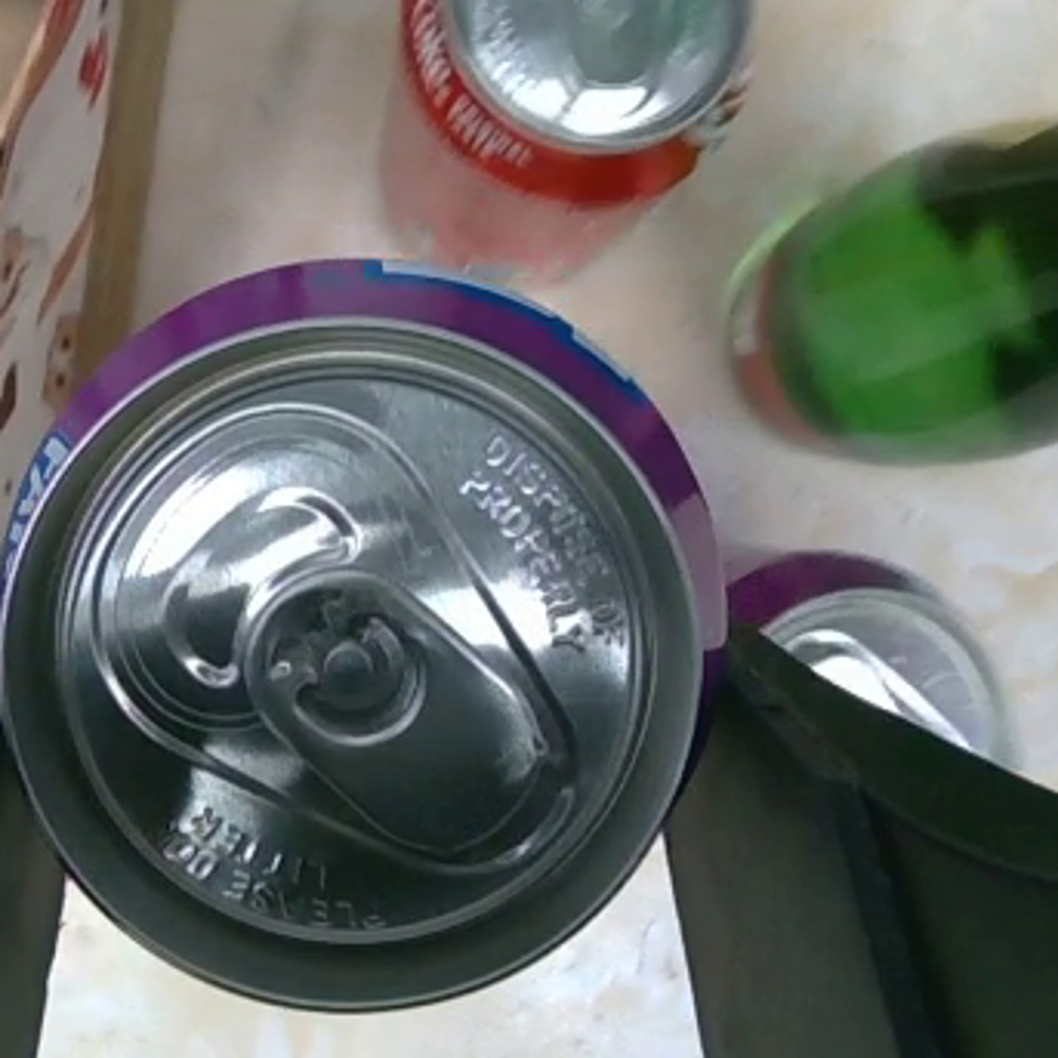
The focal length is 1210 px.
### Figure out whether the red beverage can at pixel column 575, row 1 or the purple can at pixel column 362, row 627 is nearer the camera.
the purple can

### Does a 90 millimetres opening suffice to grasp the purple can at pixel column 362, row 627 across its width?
yep

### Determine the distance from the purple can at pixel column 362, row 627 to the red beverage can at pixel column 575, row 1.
approximately 14.4 centimetres

